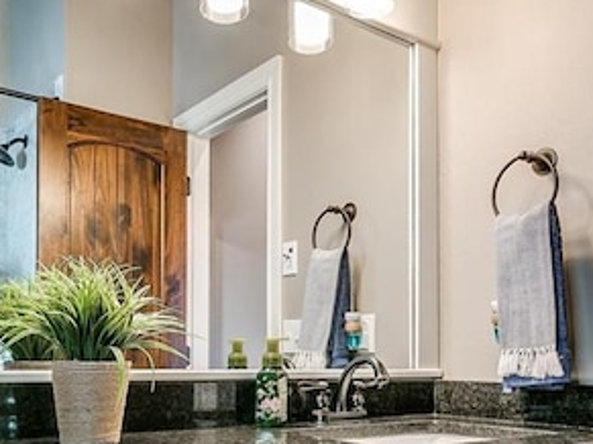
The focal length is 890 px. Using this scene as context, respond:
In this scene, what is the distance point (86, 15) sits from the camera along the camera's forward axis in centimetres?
167

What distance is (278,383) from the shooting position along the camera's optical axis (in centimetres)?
181

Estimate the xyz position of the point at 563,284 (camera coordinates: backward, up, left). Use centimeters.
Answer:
(-186, -13, -56)

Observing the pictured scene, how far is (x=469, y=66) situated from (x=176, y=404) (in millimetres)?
1092

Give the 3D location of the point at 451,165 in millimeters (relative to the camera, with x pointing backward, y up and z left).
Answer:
(-2222, 142, -388)

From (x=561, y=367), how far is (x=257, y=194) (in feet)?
2.38

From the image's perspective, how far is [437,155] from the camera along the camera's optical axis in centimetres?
225

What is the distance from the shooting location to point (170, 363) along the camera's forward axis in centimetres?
173

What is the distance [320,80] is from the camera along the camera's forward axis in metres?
2.10

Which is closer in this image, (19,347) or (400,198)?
(19,347)

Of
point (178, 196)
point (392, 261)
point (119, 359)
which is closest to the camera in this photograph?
point (119, 359)

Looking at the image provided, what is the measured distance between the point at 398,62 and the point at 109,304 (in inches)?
43.1

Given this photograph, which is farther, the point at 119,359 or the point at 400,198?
the point at 400,198

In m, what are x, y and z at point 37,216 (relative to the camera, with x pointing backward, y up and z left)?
(-1.55, 0.01, 0.45)

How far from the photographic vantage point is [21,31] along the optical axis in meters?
1.55

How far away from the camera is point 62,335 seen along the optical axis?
1436 millimetres

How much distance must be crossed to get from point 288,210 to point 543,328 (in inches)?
23.8

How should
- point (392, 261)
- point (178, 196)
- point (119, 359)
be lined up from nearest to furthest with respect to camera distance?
1. point (119, 359)
2. point (178, 196)
3. point (392, 261)

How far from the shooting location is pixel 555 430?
5.97ft

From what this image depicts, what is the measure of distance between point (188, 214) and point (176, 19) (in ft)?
1.31

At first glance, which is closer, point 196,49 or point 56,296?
point 56,296

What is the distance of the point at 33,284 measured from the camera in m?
1.51

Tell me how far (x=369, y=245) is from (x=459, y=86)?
464 millimetres
